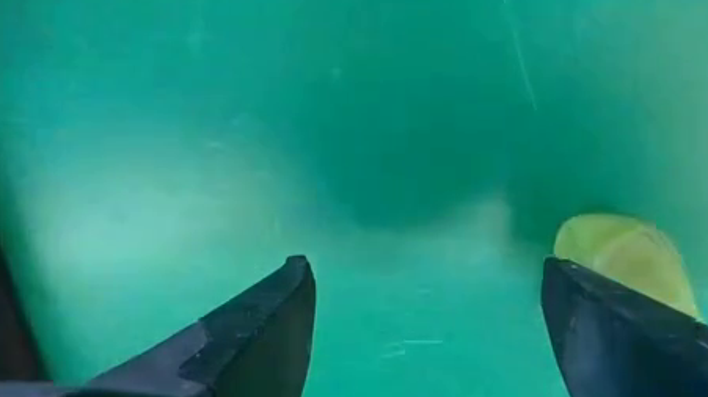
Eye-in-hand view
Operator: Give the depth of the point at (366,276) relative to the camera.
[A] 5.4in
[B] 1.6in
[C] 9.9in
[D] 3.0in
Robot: [A]
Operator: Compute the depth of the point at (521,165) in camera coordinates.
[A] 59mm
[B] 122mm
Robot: [B]
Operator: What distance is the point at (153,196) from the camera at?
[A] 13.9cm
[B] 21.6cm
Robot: [A]
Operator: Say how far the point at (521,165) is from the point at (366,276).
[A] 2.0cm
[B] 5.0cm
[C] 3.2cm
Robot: [B]
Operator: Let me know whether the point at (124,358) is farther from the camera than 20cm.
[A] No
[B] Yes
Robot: [A]
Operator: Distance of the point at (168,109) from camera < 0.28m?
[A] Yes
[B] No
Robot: [A]
